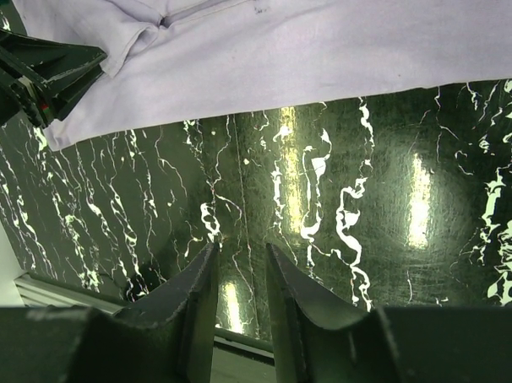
1. On which side, left or right, of the fingers is the cloth at (227, 56)?
left
2. What forward distance along the approach axis separates the fingertips from the cloth at (227, 56), in m? Number only.
0.233
